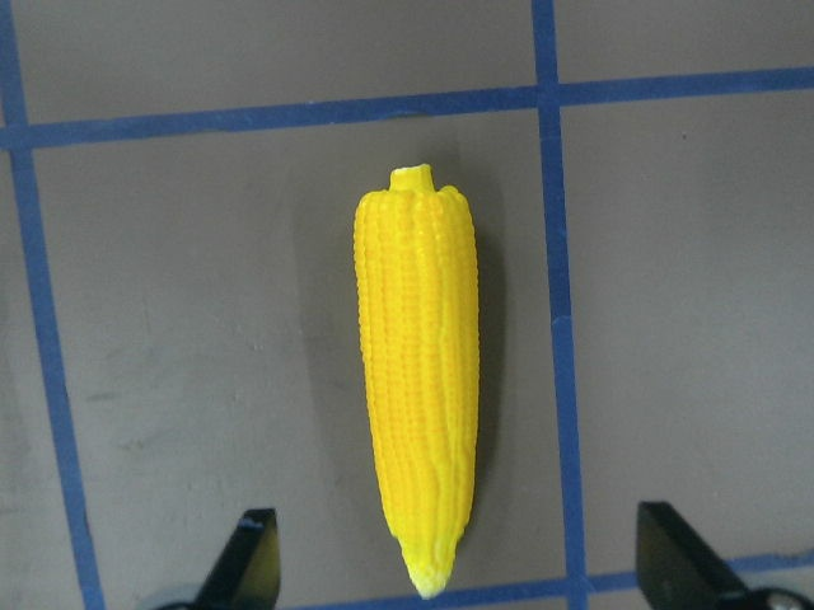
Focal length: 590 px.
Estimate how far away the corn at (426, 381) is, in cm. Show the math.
Real size ~ 4.6 cm
Edge pixels: (365, 386), (477, 377)
Apparent size = sqrt((477 - 365)**2 + (386 - 377)**2) = 112 px
Distance from the camera = focal length * real size / apparent size = 590 * 4.6 / 112 = 24.2 cm
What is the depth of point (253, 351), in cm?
27.3
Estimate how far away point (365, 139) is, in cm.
26.2
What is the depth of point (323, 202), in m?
0.27
